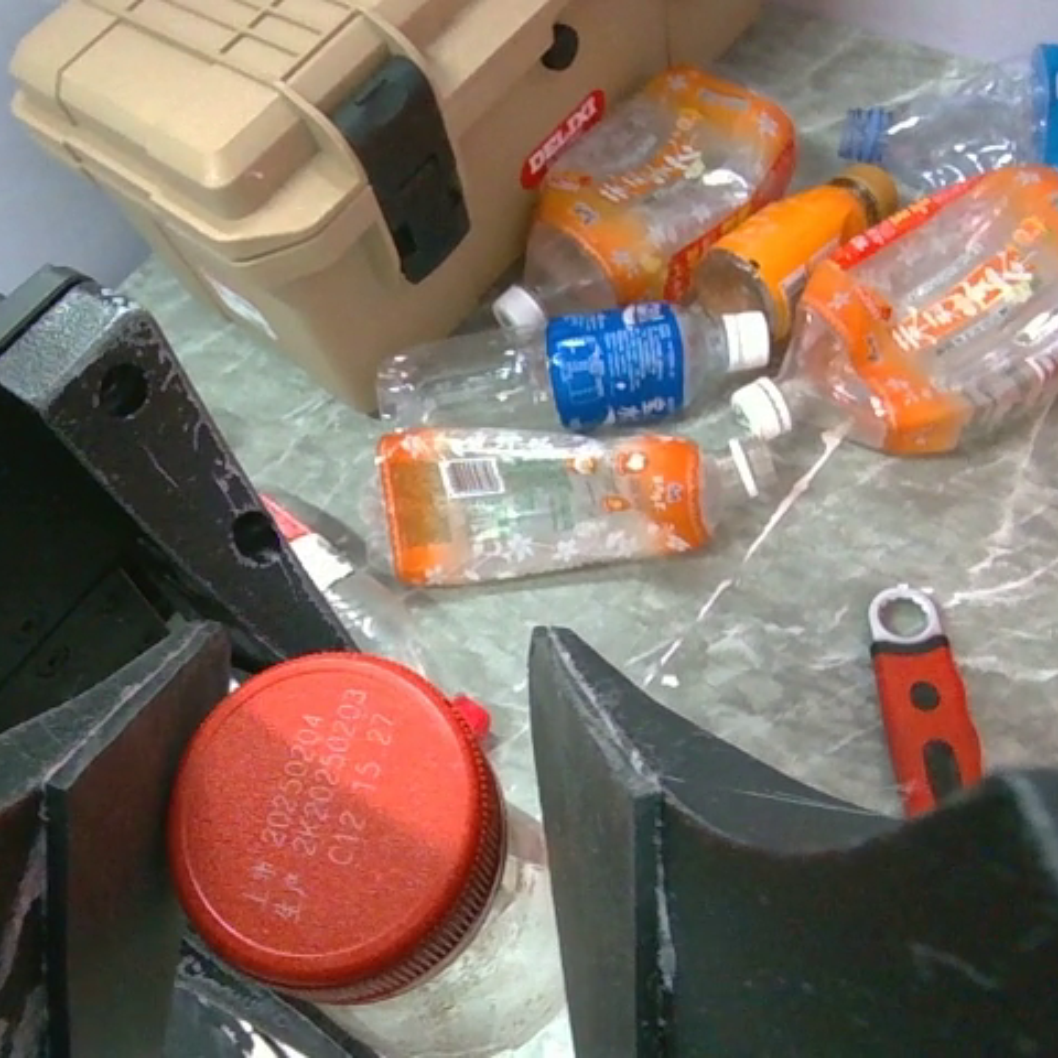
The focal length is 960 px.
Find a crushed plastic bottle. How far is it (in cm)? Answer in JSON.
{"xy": [992, 292], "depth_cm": 46.9}
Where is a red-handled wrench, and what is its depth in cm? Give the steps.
Pixel: (933, 743)
Opposite edges: (883, 707), (963, 684)
Span in the image = √((963 − 883)² + (707 − 684)²) = 83 px
Actual span ≈ 3.6 cm
Depth = focal length × actual span / span in the image = 960 × 3.6 / 83 = 41.6 cm
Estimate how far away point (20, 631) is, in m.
0.151
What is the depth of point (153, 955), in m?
0.089
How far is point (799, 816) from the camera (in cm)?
7.4
